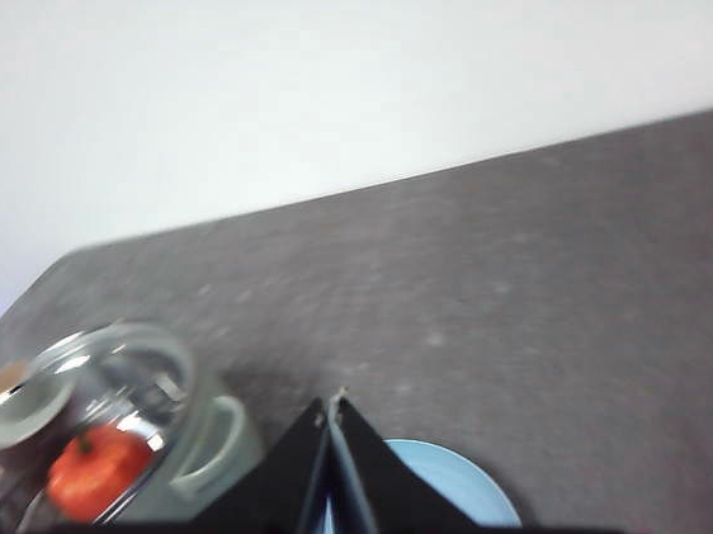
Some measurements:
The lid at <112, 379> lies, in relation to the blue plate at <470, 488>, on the left side of it in the image.
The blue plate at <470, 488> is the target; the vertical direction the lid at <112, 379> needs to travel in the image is down.
